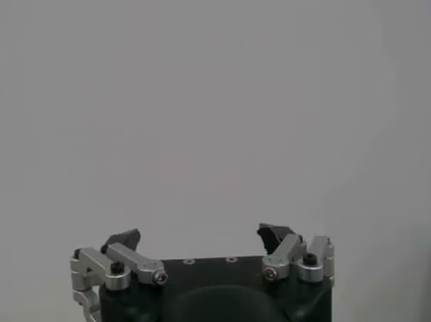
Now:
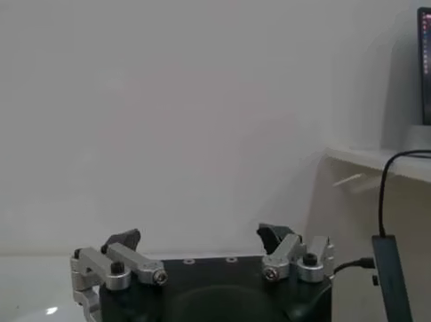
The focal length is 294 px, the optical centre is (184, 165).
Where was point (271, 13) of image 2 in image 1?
[360, 80]
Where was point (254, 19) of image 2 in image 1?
[340, 88]
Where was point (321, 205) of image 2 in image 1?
out of view
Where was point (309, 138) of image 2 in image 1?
[415, 225]
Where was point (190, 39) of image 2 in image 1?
[265, 112]
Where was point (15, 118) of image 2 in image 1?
[79, 195]
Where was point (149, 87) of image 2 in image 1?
[219, 164]
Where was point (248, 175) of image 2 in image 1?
[335, 265]
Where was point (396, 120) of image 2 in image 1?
out of view
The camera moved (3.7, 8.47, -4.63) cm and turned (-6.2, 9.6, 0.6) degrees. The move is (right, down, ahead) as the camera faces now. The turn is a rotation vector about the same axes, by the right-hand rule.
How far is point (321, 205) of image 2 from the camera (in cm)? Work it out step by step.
In image 1: out of view, so can't triangulate
Depth ≈ 55.0 cm
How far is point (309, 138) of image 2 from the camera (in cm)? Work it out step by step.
In image 1: (415, 225)
Lens distortion: small
Corrected for the turn = (415, 225) rotated by (6.2, -9.6, -0.6) degrees = (342, 186)
Shift in y = 186 - 138 = 48 px
Pixels from centre = 186 - 165 = 21 px
Depth = (focal length · move down - pixels from centre · move ahead) / shift = (294 · 8.47 - 21 · (-4.63)) / 48 = (2490.18 - (-97.23)) / 48 = 2587.41 / 48 = 53.9 cm
